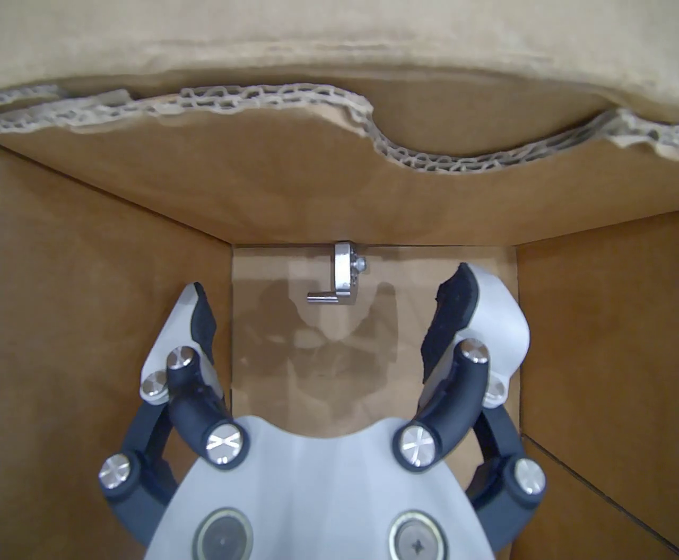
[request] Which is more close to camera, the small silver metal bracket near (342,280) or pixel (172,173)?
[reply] pixel (172,173)
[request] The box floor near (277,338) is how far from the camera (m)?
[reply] 0.190 metres
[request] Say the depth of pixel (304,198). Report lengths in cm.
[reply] 9.6 centimetres
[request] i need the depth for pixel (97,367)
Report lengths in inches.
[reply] 3.6 inches
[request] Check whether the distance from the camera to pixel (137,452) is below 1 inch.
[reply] no
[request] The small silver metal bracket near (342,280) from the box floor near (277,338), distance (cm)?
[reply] 7.0 centimetres
